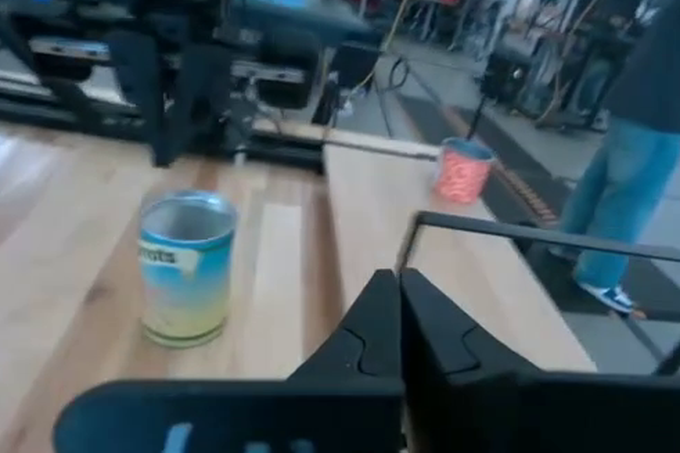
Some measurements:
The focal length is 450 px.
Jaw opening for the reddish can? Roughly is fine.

6 centimeters

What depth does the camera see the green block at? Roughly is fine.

Not in view

